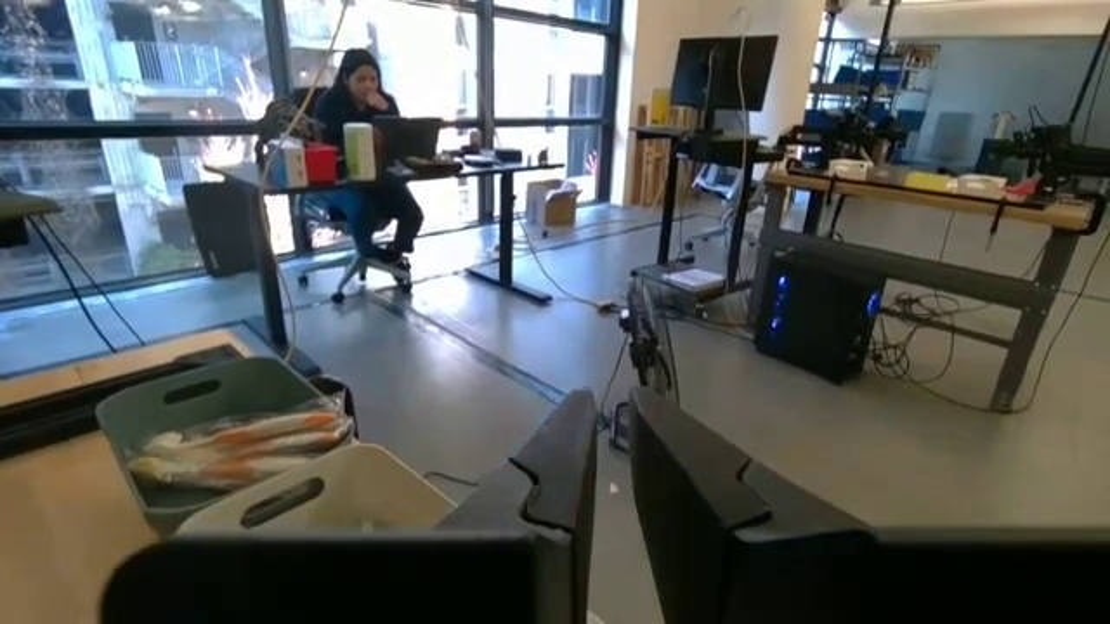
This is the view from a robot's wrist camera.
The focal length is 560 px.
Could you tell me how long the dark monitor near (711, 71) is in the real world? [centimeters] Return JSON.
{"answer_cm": 49.8}
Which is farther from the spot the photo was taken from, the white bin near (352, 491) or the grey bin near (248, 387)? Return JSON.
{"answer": "grey bin"}
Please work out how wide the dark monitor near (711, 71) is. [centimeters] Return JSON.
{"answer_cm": 33.1}
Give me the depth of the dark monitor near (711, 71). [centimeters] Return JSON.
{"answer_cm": 285.1}
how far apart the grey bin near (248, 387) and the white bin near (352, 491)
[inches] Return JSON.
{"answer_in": 7.9}
